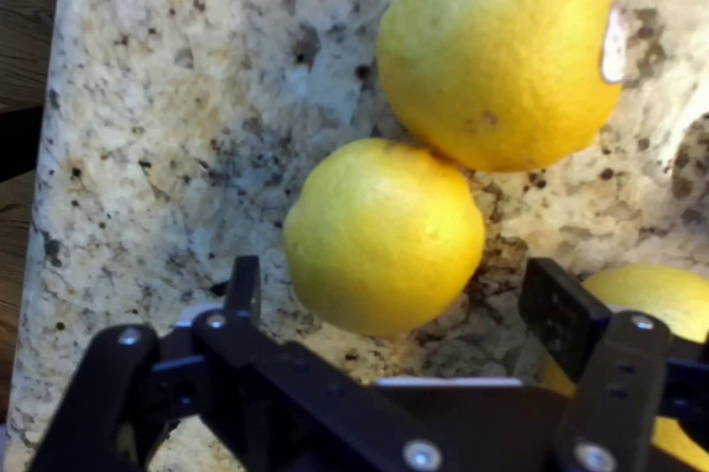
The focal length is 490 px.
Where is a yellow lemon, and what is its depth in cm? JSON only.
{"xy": [383, 238], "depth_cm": 13.3}
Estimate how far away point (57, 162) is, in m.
0.186
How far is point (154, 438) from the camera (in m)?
0.112
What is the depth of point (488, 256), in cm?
18.9
